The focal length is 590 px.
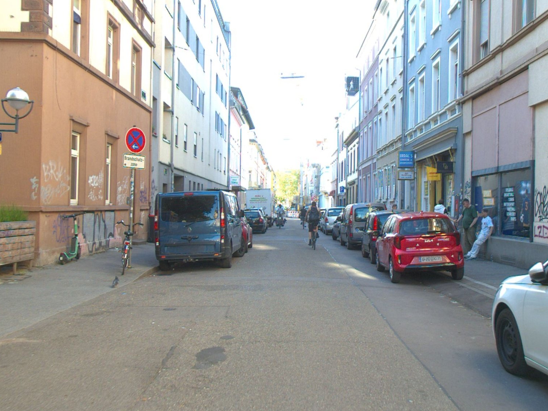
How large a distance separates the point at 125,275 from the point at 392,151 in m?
23.7

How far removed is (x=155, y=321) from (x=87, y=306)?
66.7 inches

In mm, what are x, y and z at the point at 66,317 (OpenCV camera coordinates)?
(-2819, 1452, 8080)

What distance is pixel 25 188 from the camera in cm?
1365

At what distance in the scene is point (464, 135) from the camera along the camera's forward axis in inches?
784

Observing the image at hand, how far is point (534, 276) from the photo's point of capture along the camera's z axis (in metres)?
5.39

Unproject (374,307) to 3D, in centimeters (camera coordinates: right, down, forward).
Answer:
(159, 154, 923)

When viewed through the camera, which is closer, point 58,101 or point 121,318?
point 121,318

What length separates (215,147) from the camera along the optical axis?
1796 inches

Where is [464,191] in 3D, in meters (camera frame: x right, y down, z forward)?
(6.53, -0.47, 19.98)

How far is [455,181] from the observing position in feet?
69.5

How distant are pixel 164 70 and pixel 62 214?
13118mm

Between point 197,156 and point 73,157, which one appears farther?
point 197,156

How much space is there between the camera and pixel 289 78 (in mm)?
32553

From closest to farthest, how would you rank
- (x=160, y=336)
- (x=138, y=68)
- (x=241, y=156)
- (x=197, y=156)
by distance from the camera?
(x=160, y=336)
(x=138, y=68)
(x=197, y=156)
(x=241, y=156)

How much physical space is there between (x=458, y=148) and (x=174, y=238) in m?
11.3

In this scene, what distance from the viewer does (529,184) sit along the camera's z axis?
14.8 m

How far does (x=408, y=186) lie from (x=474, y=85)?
37.1ft

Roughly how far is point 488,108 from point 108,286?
12192 millimetres

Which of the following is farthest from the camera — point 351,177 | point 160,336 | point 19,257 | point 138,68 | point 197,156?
point 351,177

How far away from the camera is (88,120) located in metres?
16.7

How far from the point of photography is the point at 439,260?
12.7m

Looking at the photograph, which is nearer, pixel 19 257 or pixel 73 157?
pixel 19 257
